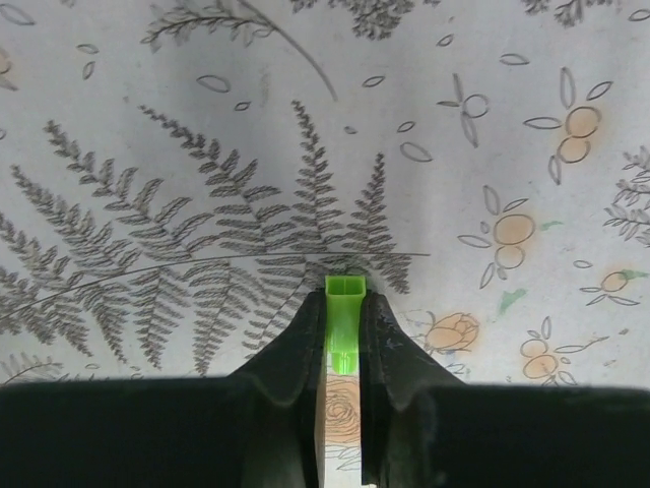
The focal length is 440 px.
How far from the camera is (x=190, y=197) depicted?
0.14 m

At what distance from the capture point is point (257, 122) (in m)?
0.13

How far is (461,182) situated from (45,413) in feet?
0.39

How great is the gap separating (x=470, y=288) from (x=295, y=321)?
67mm

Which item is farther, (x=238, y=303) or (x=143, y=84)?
(x=238, y=303)

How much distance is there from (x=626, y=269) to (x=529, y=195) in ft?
0.15

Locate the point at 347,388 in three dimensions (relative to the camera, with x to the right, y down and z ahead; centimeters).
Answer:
(0.9, 5.6, 16.9)

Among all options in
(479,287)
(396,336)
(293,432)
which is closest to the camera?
(293,432)

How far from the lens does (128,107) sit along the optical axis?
127mm

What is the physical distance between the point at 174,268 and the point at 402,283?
0.252ft

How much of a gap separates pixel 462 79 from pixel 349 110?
0.105 ft

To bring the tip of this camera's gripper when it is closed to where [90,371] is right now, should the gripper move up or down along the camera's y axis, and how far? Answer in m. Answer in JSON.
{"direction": "down", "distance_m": 0.029}

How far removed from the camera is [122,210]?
0.14 meters

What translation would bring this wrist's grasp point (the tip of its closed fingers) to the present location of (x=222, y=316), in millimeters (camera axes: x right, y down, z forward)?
(-45, 5, 9)

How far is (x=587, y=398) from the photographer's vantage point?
3.2cm

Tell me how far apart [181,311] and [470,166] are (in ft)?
0.36

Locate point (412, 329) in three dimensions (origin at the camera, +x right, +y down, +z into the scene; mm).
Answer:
(32, 31, 155)

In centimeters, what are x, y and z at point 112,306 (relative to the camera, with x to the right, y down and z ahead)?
(-7.5, 2.2, 15.8)

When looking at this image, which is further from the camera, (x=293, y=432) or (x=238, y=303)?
(x=238, y=303)

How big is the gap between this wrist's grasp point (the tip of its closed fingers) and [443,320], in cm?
3.4

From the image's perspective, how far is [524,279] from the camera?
0.469ft

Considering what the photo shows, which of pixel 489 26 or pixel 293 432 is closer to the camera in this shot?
pixel 293 432

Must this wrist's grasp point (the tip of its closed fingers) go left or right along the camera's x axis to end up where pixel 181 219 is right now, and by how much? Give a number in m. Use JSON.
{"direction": "left", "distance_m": 0.054}

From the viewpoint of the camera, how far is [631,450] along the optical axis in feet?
0.10

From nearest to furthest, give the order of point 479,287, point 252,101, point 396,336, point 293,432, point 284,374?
1. point 293,432
2. point 284,374
3. point 396,336
4. point 252,101
5. point 479,287

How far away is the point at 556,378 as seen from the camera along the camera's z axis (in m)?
0.16

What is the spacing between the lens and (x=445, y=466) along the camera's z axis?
0.03m
